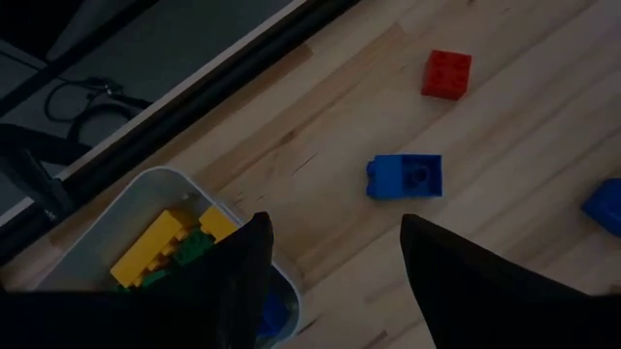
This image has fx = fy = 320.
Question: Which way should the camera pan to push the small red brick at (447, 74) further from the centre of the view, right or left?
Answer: left

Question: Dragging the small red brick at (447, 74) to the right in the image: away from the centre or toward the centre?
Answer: away from the centre

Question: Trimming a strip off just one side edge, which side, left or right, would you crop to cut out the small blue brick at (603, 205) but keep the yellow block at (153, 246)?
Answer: right

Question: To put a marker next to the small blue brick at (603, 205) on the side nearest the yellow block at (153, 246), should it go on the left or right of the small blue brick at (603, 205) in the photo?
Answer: left

